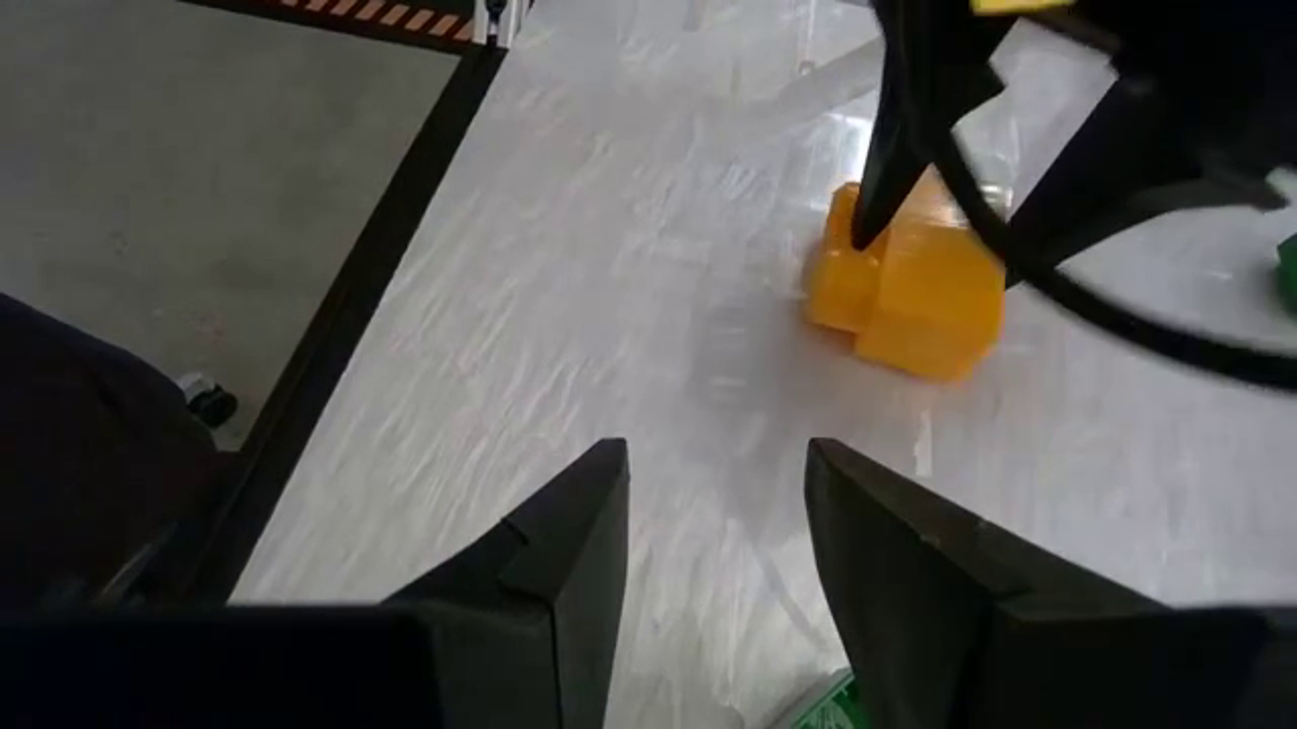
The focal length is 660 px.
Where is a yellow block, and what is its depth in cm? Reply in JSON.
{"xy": [906, 292], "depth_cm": 20.1}
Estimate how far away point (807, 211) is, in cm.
24.9
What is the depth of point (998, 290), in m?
0.20
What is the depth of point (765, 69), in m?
0.29
